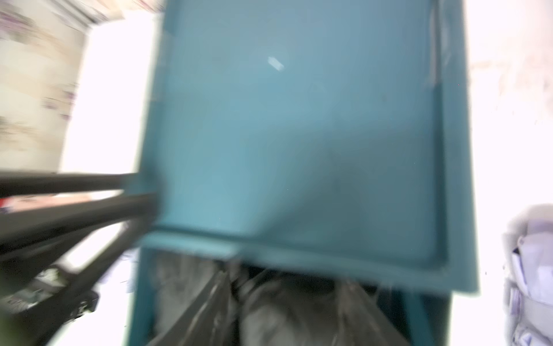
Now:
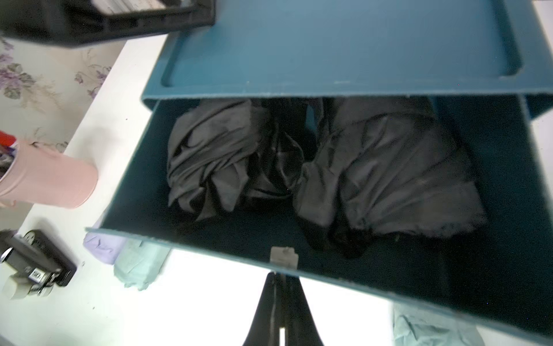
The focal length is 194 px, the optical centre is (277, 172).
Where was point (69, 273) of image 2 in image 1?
[94, 300]
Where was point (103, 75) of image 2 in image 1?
[70, 93]
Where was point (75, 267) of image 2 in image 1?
[98, 296]
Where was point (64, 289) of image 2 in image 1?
[94, 313]
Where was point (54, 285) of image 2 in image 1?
[85, 313]
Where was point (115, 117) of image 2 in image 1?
[96, 145]
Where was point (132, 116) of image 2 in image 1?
[113, 143]
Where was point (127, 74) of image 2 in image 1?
[96, 94]
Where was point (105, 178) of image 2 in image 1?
hidden
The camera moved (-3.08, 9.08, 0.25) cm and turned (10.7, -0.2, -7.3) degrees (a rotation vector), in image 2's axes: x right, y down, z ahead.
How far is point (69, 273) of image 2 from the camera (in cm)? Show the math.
In image 1: (94, 300)
Lens distortion: small, but non-square pixels can throw off triangulation
Estimated depth ≈ 32.1 cm
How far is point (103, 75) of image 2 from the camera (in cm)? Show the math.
In image 1: (70, 93)
Lens distortion: small, but non-square pixels can throw off triangulation
Estimated depth ≈ 53.9 cm
